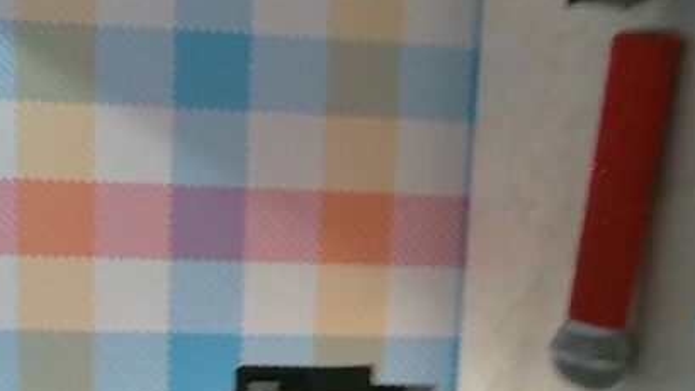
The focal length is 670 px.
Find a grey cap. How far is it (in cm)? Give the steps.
Position in the image: (592, 350)
Endpoints: (587, 387), (596, 326)
Size in pixels = √((596 - 587)² + (387 - 326)²) = 62 px
Physical size ≈ 4.1 cm
Depth = focal length · physical size / size in pixels = 670 · 4.1 / 62 = 44.3 cm
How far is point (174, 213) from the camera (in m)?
0.780
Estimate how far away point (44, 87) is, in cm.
74.9
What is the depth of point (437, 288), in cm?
82.1
